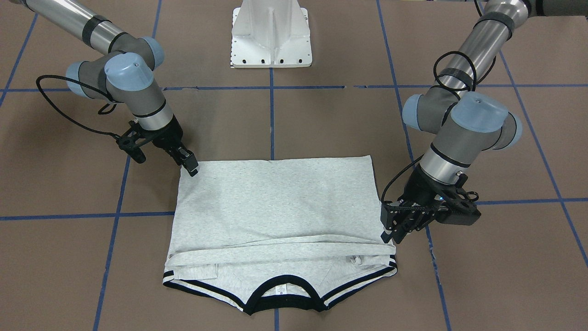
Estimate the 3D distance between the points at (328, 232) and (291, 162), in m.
0.22
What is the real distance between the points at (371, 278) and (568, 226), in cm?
56.5
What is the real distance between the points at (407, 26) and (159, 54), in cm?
85.0
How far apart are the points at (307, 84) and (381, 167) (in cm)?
35.4
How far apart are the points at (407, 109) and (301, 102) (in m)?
0.37
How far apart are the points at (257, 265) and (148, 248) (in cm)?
27.3
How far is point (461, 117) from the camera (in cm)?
51.2
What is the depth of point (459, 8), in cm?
119.2
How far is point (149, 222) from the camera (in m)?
0.81
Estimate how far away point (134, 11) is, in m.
1.11
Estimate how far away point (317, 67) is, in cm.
103.9
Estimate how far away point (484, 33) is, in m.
0.69
